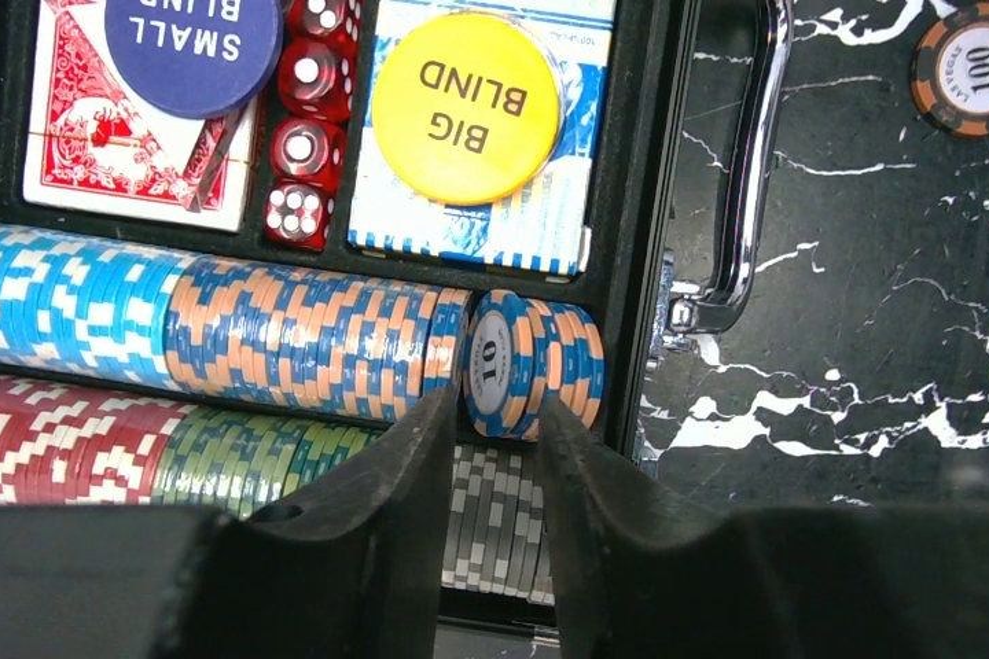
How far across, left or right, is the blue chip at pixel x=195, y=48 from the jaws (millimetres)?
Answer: Left: 79 mm.
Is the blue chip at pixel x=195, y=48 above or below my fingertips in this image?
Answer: Above.
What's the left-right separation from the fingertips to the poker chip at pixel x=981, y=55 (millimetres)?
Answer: Right: 151 mm.
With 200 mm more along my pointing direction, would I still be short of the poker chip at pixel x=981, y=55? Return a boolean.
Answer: False
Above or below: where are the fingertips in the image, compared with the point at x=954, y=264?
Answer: Below.
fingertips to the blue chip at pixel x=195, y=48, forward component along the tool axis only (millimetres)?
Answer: Roughly 75 mm.
